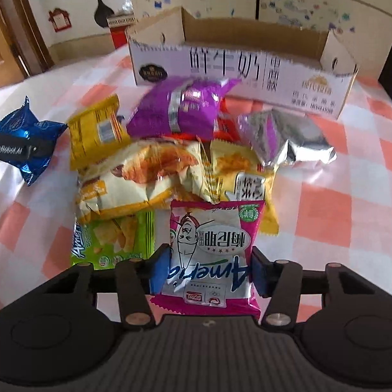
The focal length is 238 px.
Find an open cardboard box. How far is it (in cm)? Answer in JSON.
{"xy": [247, 69], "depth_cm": 24.5}
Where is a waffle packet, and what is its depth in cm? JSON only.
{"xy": [244, 175], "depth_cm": 20.3}
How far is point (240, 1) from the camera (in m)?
0.323
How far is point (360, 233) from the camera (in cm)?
18.9
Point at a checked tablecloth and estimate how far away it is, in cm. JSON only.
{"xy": [358, 207], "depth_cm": 20.2}
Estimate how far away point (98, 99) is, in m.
0.310
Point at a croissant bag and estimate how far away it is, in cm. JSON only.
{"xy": [139, 175], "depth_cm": 17.3}
